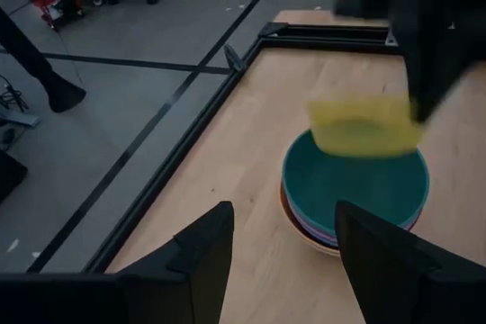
(1) For the next grasp on the teal bowl at pixel <382, 184>, shift left or shift right?
Solution: right
(2) how far forward along the gripper's axis is the teal bowl at pixel <382, 184> relative to the finger tips
(in centimeters) Just the number.
Solution: 22.3
